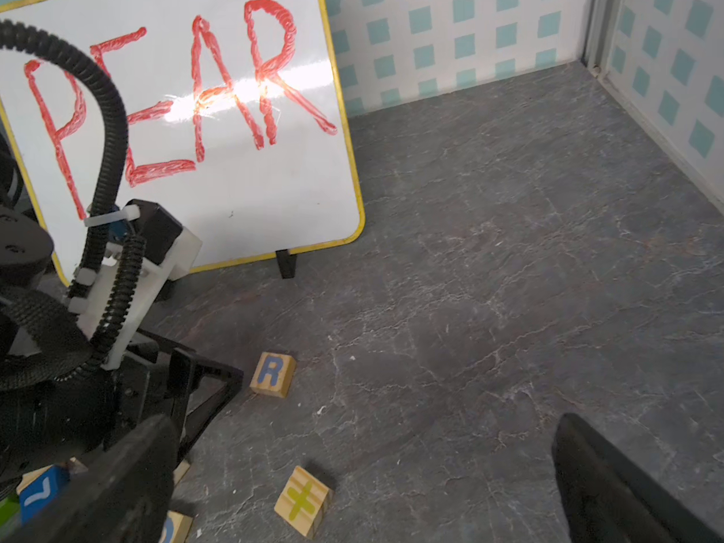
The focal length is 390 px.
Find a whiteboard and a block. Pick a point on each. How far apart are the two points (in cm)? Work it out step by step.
Whiteboard: at (256, 182), depth ≈ 40.3 cm
Block: at (306, 497), depth ≈ 27.0 cm
Gap across the image ≈ 23.1 cm
Depth gap = 40.3 - 27.0 = 13.3 cm
Straight-line distance = √(gap across the image² + depth gap²) = √(23.1² + 13.3²) = 26.7 cm
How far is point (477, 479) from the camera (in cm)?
26.7
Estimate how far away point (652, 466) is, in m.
0.251
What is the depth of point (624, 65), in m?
0.546
